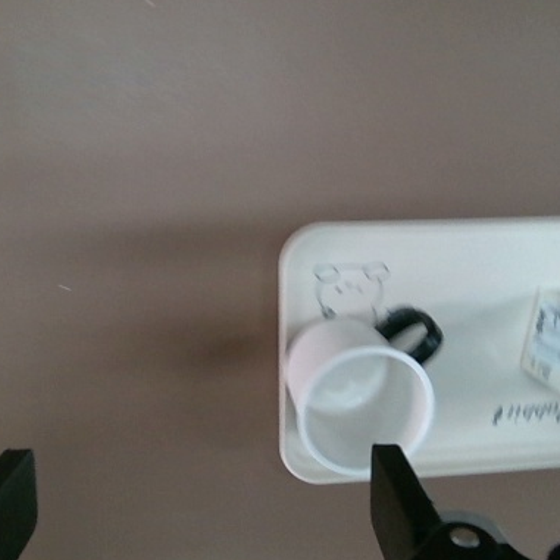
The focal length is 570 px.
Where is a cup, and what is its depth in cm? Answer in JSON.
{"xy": [360, 391], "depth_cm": 47.4}
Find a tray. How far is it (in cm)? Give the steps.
Position in the image: (475, 274)
Opposite edges: (457, 221), (463, 474)
Size in pixels = sqrt((463 - 457)**2 + (474 - 221)**2) = 253 px
True size ~ 21.9 cm
Depth = focal length * true size / size in pixels = 570 * 21.9 / 253 = 49.3 cm
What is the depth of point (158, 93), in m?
0.420
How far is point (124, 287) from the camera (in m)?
0.441
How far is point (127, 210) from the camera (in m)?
0.432
